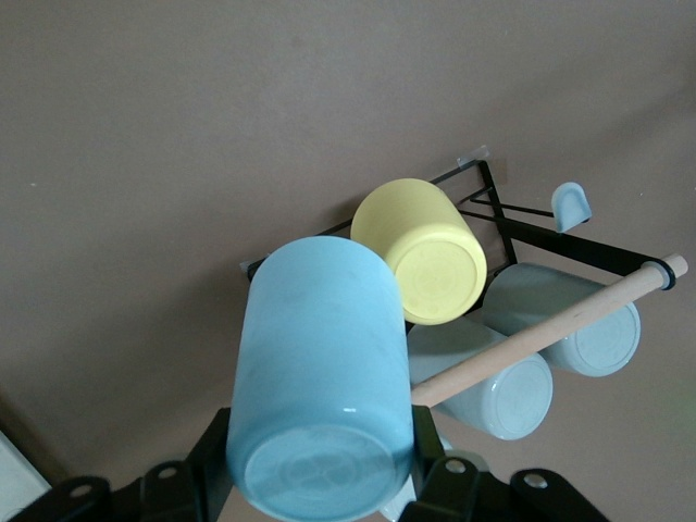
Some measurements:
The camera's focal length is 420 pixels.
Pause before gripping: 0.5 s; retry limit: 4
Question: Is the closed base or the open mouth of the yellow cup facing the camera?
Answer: The closed base of the yellow cup is facing the camera.

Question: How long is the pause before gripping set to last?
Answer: The pause before gripping is set to 0.5 s.

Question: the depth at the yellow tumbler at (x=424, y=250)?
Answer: I'd estimate 8.4 inches.

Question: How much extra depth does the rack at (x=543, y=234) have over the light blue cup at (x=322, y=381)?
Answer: 7.6 inches farther.

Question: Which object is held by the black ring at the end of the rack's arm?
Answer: The wooden rod has its end in the black ring.

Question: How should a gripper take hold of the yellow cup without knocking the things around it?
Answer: Grip it gently around its sides and draw it away slowly, keeping clear of the neighbouring cups and rack.

